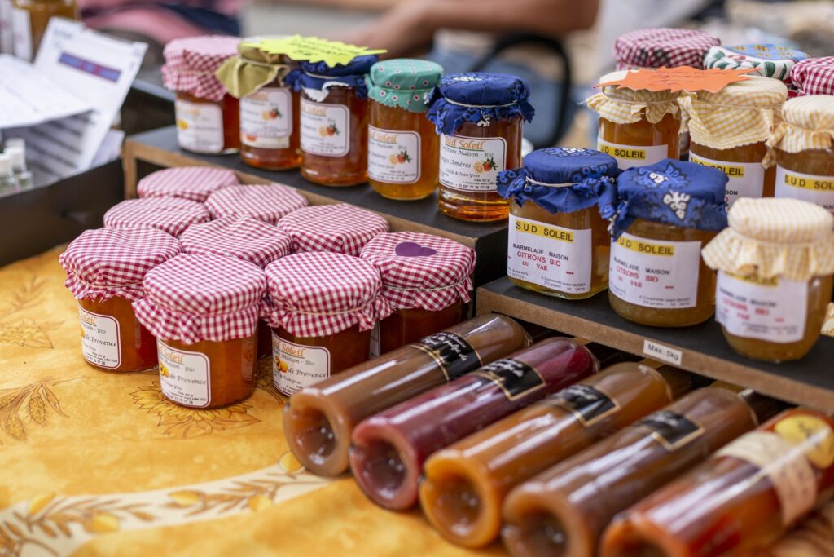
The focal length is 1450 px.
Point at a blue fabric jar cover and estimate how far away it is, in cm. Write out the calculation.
Pixel: (564, 180)
Edge pixels: (497, 179), (616, 181)
Apparent size = √((616 - 497)² + (181 - 179)²) = 119 px
True size ≈ 8.7 cm
Depth = focal length × true size / apparent size = 1450 × 8.7 / 119 = 106.0 cm
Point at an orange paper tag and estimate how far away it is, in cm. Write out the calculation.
Pixel: (681, 79)
Edge pixels: (594, 86), (754, 69)
Apparent size = √((754 - 594)² + (86 - 69)²) = 161 px
True size ≈ 12.3 cm
Depth = focal length × true size / apparent size = 1450 × 12.3 / 161 = 110.8 cm
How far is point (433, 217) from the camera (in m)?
1.214
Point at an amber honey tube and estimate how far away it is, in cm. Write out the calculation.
Pixel: (534, 447)
Edge pixels: (424, 512), (674, 369)
Apparent size = √((674 - 424)² + (512 - 369)²) = 288 px
True size ≈ 18.8 cm
Depth = focal length × true size / apparent size = 1450 × 18.8 / 288 = 94.7 cm
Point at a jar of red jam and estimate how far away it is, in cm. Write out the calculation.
Pixel: (204, 326)
Edge pixels: (199, 254), (210, 407)
Apparent size = √((210 - 199)² + (407 - 254)²) = 153 px
True size ≈ 11.2 cm
Depth = focal length × true size / apparent size = 1450 × 11.2 / 153 = 106.1 cm
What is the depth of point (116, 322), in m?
1.126
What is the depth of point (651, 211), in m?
1.007
